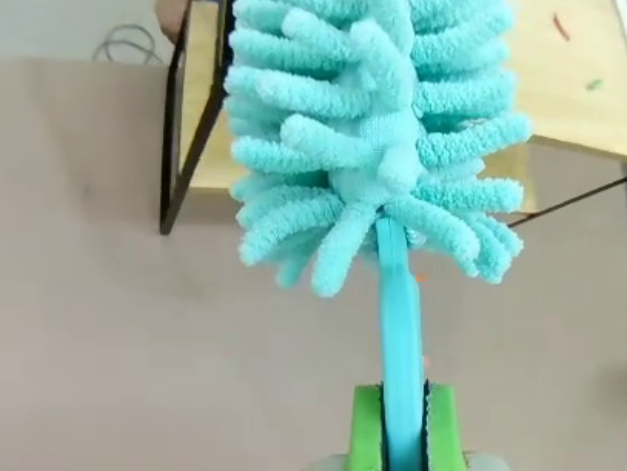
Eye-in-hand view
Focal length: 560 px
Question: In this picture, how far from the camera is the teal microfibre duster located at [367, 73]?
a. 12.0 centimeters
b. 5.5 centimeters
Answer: a

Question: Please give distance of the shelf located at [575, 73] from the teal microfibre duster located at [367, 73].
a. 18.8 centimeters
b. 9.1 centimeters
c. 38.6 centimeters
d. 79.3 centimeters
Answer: c

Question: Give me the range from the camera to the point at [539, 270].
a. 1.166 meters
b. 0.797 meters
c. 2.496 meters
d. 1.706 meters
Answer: b

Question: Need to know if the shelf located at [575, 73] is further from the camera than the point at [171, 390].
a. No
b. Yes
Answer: a

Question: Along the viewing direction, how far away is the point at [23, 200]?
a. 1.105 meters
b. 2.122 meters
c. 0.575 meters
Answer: c

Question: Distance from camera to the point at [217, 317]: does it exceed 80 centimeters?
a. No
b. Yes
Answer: a

